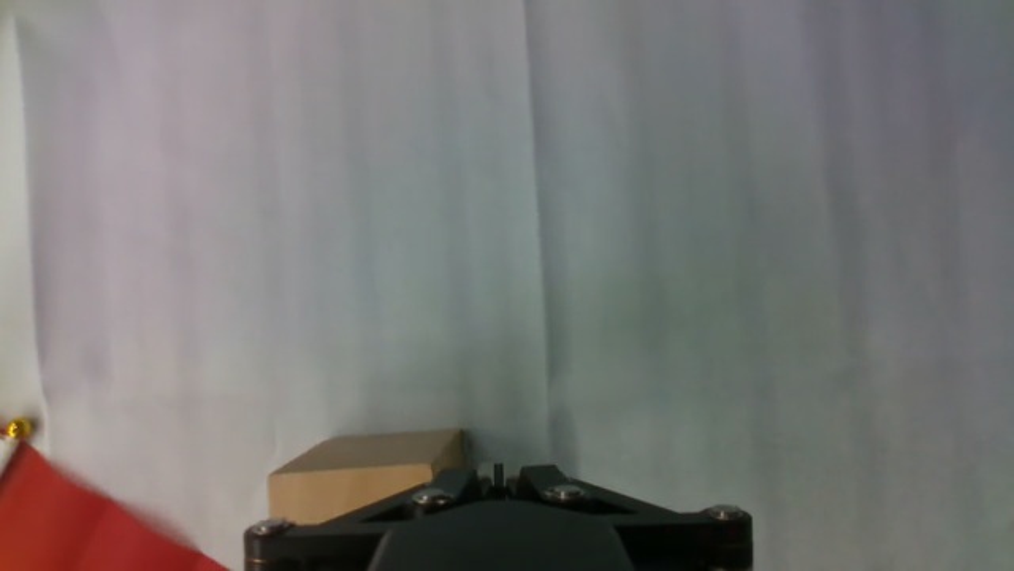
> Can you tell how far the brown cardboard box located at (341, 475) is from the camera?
That's 24.1 centimeters.
